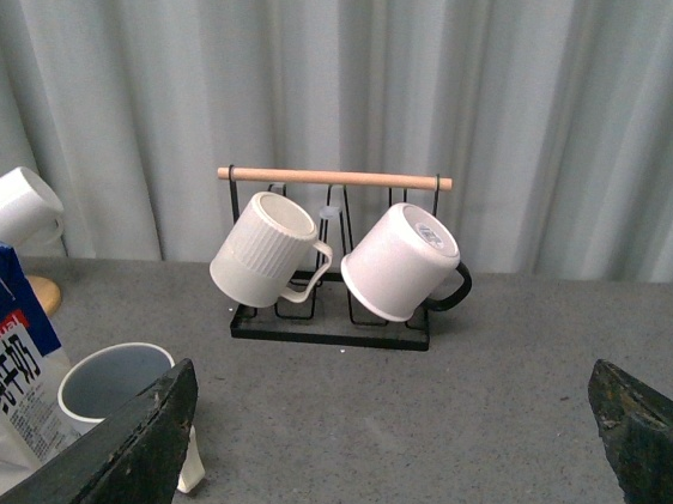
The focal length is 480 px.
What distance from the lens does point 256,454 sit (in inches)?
16.26

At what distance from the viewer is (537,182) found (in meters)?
0.624

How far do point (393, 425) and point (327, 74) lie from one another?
0.402 m

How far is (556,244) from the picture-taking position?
69.9 centimetres

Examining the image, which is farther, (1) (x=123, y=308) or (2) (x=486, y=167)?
(2) (x=486, y=167)

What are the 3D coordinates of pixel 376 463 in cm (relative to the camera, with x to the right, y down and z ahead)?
(3.5, 18.3, 40.4)

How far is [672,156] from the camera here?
611mm

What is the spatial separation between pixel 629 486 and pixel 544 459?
1.225 ft

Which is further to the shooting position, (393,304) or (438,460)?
(393,304)

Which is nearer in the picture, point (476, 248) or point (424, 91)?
point (424, 91)

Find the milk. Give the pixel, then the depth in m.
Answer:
[2, 354], 0.304 m

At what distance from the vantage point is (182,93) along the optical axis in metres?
0.590

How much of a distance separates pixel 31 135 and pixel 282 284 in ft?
1.369

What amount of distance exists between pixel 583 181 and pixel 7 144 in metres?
0.762

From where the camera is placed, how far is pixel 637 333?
565 millimetres

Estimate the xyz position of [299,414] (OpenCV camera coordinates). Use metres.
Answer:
(-0.035, 0.156, 0.453)

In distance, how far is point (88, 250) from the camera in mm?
713

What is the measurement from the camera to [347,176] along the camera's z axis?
1.691 feet
